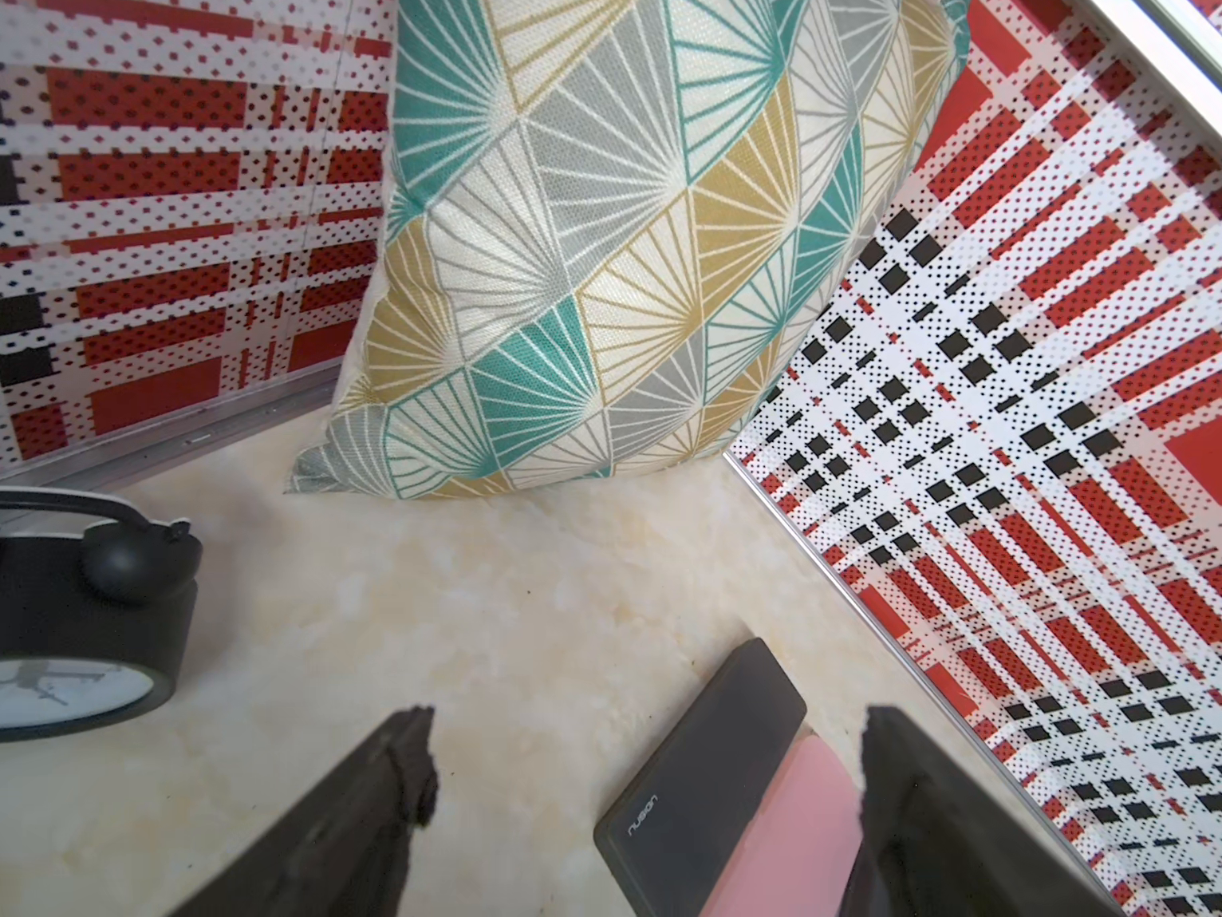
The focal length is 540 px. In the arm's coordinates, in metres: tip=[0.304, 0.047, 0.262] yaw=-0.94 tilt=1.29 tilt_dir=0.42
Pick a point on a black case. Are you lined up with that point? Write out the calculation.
Black case: at (669, 832)
Spot straight below the gripper: (328, 882)
Error right in the image ≈ 0.174 m
Error up in the image ≈ 0.028 m
Image right, in the arm's axes = (cos(yaw), sin(yaw)) = (cos(-0.94), sin(-0.94)) = (0.590, -0.808)
Image up, in the arm's axes = (-sin(yaw), cos(yaw)) = (0.808, 0.590)
Move = error right × image right + error up × image up = 0.174 × (0.590, -0.808) + 0.028 × (0.808, 0.590) = (0.125, -0.124) m
New position = tip + move = (0.304, 0.047) + (0.125, -0.124) = (0.429, -0.077) m
Distance to move = √(0.125² + (-0.124)²) = 0.176 m
Lined up (within 0.02 m)? 0.176 ≥ 0.02, so no
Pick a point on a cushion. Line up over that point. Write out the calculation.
Cushion: at (659, 130)
Spot straight below the gripper: (328, 882)
Error right in the image ≈ -0.003 m
Error up in the image ≈ 0.224 m
Image right, in the arm's axes = (cos(yaw), sin(yaw)) = (cos(-0.94), sin(-0.94)) = (0.590, -0.808)
Image up, in the arm's axes = (-sin(yaw), cos(yaw)) = (0.808, 0.590)
Move = error right × image right + error up × image up = -0.003 × (0.590, -0.808) + 0.224 × (0.808, 0.590) = (0.179, 0.135) m
New position = tip + move = (0.304, 0.047) + (0.179, 0.135) = (0.483, 0.182) m
Distance to move = √(0.179² + 0.135²) = 0.224 m
Lined up before moving (within 0.02 m)? 0.224 ≥ 0.02, so no
